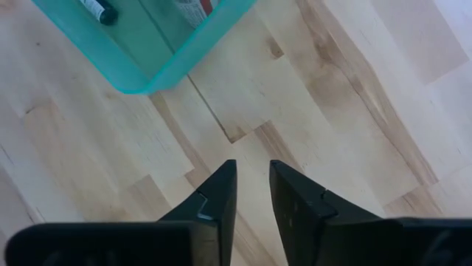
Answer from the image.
<question>Which horizontal direction in the frame should the gripper slide to get away from the bottle at (105, 18)?</question>
<answer>Right.</answer>
<question>Moving the gripper left: does that take it away from the teal tray at (144, 51)? True or false?</question>
<answer>False.</answer>
<question>Hey, if I nudge the gripper 61 millimeters forward, are the fingertips going to end up past the teal tray at (144, 51)? True or false?</question>
<answer>False.</answer>
<question>Will moving the gripper forward by 80 millimeters undershoot the bottle at (105, 18) at the fingertips? True or false?</question>
<answer>True.</answer>
